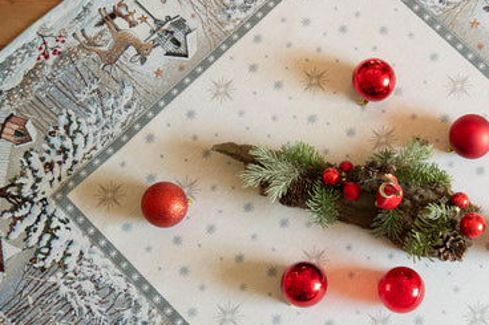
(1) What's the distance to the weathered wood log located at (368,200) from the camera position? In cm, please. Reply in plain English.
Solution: The depth is 103.5cm.
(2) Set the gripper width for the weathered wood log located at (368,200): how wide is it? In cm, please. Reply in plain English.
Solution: I'd estimate 8.3cm.
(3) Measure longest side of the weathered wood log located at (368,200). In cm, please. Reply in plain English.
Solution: Around 35.5cm long.
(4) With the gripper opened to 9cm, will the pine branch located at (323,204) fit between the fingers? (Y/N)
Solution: Y.
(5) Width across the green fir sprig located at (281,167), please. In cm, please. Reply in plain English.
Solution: About 6.4cm.
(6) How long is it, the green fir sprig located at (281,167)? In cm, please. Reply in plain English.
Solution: About 10.9cm.
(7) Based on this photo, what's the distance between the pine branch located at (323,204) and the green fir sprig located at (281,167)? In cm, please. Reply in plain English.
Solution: It comes to 7.4cm.
